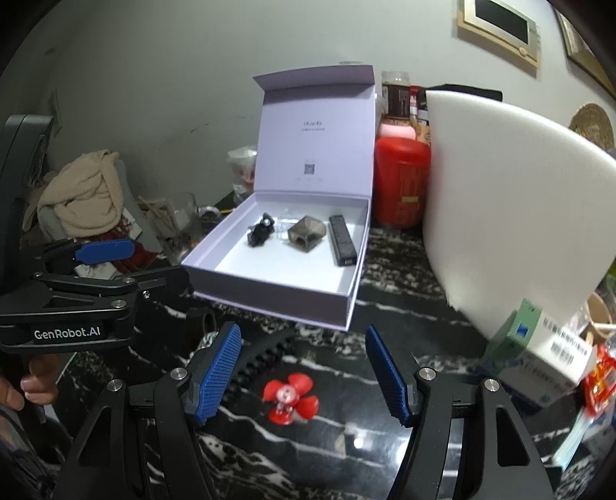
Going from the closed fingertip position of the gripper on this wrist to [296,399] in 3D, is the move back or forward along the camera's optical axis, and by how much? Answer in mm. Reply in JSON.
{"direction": "forward", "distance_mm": 55}

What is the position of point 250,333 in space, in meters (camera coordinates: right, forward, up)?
(-0.064, 0.269, -0.085)

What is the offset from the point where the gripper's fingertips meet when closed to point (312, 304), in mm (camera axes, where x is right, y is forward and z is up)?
(8, 121, -8)

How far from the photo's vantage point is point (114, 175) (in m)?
0.678

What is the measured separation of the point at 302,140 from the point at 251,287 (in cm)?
28.9

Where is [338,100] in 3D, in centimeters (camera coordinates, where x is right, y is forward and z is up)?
(6.3, 35.8, 29.6)

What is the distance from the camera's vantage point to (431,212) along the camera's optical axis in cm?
33.1

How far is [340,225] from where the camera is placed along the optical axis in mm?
388

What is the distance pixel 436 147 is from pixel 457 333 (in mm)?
254

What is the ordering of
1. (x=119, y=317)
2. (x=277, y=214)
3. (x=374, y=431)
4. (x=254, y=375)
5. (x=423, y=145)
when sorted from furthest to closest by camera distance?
(x=277, y=214), (x=423, y=145), (x=254, y=375), (x=374, y=431), (x=119, y=317)

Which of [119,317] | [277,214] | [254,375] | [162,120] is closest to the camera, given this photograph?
[119,317]

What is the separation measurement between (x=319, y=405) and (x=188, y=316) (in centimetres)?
17.0

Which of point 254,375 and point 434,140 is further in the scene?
point 434,140

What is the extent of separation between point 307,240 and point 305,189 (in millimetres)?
111

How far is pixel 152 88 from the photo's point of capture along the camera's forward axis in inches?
22.11

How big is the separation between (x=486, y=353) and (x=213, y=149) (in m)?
0.846

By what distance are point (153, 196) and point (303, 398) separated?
110.6 cm

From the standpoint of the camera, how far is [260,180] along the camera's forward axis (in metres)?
0.437

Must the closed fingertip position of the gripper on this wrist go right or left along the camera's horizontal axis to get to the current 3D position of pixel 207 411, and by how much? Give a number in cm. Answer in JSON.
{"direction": "left", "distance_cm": 3.5}

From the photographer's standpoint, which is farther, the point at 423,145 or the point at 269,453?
the point at 423,145

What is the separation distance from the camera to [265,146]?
0.419 m

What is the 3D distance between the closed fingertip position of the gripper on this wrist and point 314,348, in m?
0.132

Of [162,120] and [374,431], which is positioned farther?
[162,120]

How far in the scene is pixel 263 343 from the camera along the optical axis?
0.234 meters

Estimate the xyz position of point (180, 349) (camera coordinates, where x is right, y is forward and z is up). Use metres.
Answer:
(-0.154, 0.253, -0.108)

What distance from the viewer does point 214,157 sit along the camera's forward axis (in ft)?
2.300

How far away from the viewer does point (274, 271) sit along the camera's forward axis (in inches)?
13.62
